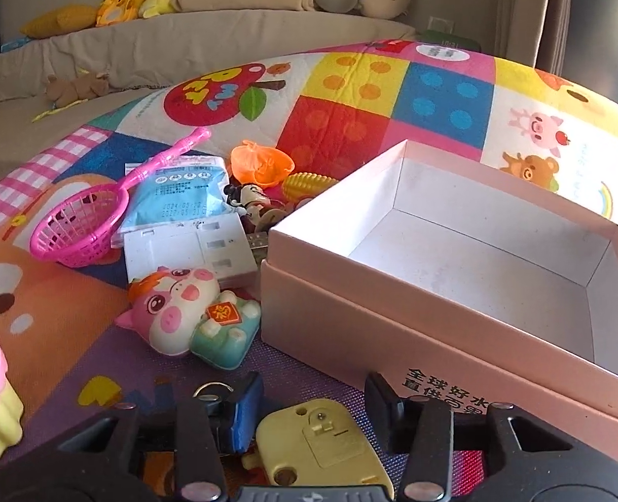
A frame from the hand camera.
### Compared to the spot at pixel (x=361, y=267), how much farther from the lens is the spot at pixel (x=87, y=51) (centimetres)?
~100.0 cm

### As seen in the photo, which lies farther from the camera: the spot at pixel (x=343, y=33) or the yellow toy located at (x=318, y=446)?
the spot at pixel (x=343, y=33)

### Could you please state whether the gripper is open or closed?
The gripper is open, with its two jaws held apart.

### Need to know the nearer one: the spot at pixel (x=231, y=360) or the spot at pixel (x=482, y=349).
the spot at pixel (x=482, y=349)

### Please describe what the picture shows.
The picture shows an open pink box beside assorted colourful toys on a brightly patterned mat, with a gripper in the foreground and a sofa behind.

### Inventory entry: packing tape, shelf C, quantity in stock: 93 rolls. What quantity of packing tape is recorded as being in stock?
93 rolls

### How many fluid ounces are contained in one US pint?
One US pint contains 16 US fluid ounces.

